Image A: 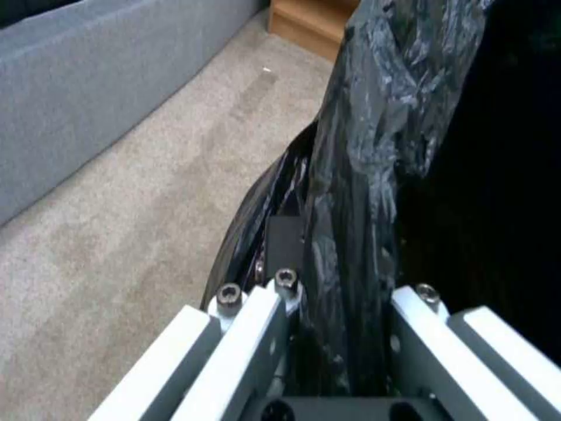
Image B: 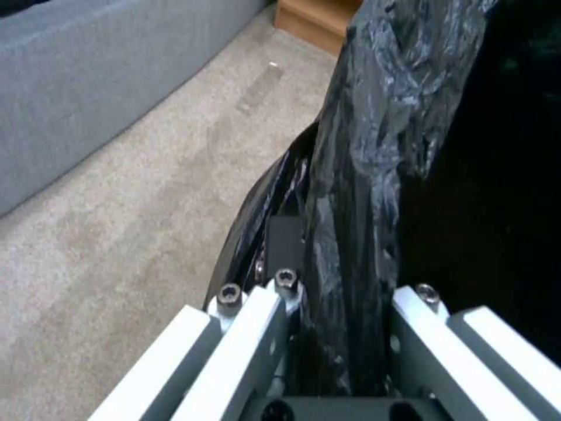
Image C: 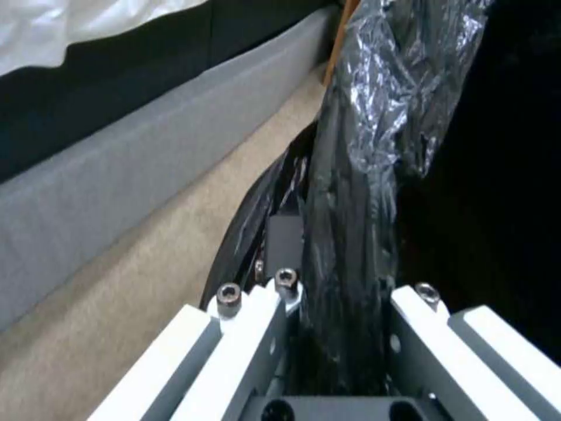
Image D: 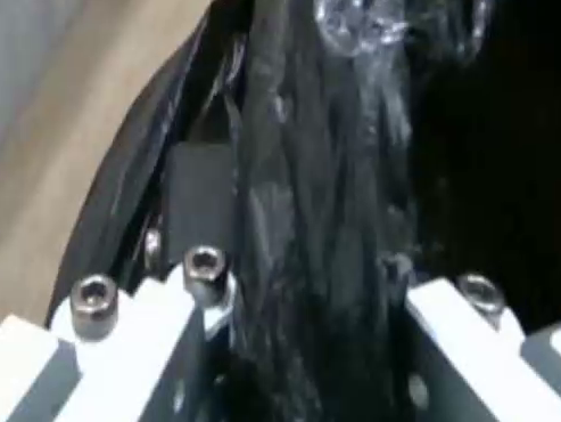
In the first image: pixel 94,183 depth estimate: 47.7 centimeters
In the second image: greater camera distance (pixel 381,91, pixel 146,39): pixel 146,39
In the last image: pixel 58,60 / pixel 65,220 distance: 13.7 centimeters
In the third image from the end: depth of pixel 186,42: 62.6 centimeters
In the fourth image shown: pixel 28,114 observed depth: 48.6 centimeters
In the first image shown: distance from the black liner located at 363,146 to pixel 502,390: 5.6 centimeters
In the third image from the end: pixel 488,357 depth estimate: 7.4 centimeters
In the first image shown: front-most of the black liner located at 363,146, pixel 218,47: the black liner located at 363,146
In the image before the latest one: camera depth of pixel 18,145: 31.9 centimeters
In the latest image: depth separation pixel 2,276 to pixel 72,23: 10.1 centimeters
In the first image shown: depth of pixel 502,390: 6.0 centimeters
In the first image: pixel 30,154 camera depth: 39.9 centimeters
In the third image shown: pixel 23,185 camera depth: 33.4 centimeters
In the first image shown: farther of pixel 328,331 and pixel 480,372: pixel 328,331
